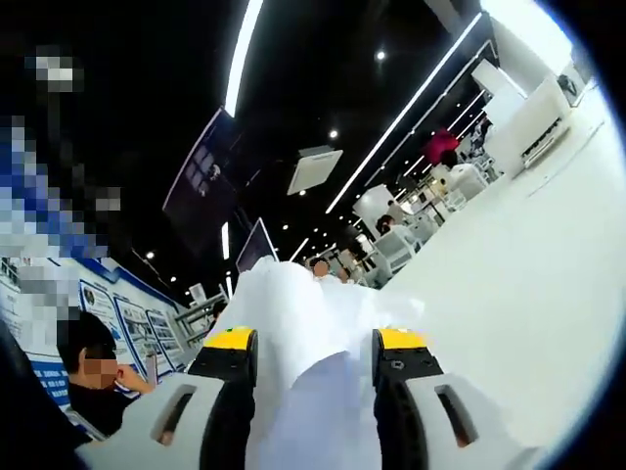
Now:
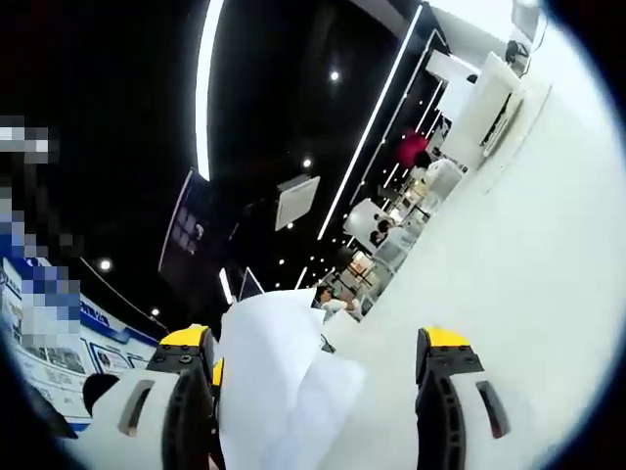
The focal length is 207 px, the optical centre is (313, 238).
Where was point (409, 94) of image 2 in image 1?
[449, 94]
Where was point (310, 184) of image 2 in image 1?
[331, 156]
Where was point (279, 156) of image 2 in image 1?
[307, 121]
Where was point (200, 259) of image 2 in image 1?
[209, 202]
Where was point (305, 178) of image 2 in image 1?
[328, 149]
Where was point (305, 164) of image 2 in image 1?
[331, 135]
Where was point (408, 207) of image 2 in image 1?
[423, 202]
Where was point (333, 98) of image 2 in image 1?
[374, 77]
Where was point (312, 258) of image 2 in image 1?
[316, 230]
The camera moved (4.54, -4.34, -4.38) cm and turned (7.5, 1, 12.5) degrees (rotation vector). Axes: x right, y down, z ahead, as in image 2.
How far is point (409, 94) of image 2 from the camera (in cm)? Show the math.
Match in image 1: (449, 94)
Lens distortion: too large to triangulate
Depth by eye ≈ 386.6 cm
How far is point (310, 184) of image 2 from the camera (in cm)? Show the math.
Match in image 1: (331, 156)
Lens distortion: small
With the camera's turn undone = (331, 156) rotated by (-7.5, -1, -12.5) degrees = (312, 184)
Parallax in x = 312 - 310 = 2 px, too small to triangulate
Depth by eye ≈ 345.6 cm
